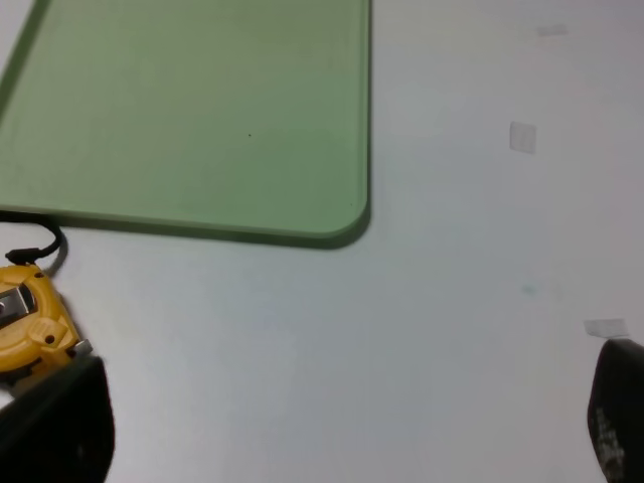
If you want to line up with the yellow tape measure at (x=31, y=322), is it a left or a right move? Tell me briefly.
Looks like left.
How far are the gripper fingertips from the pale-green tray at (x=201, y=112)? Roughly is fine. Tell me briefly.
About 0.38 meters from the pale-green tray at (x=201, y=112).
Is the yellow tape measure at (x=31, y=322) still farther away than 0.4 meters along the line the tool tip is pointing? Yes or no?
No.
